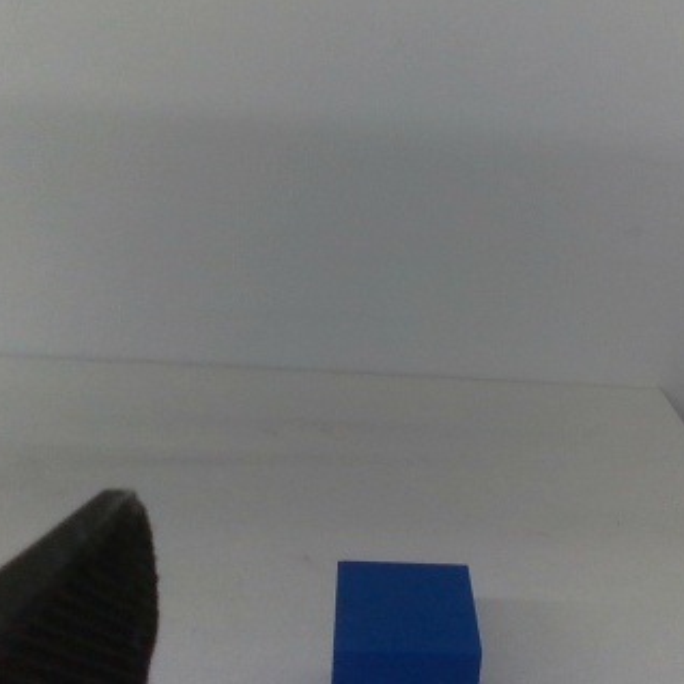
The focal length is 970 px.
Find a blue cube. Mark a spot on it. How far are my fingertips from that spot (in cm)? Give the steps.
Where the fingertips would meet: at (458, 554), depth ≈ 11.9 cm
Blue cube: at (407, 633), depth ≈ 33.4 cm
Ahead = object depth - fingertip depth = 33.4 - 11.9 = 21.5 cm
Right of the fingertips ≈ -0.5 cm
Down from the fingertips ≈ 8.4 cm
Total distance = √(ahead² + right² + down²) = √(21.5² + (-0.5)² + 8.4²) = 23.1 cm
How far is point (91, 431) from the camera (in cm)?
56.1
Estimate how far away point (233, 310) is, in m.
0.66
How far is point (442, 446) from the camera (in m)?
0.58
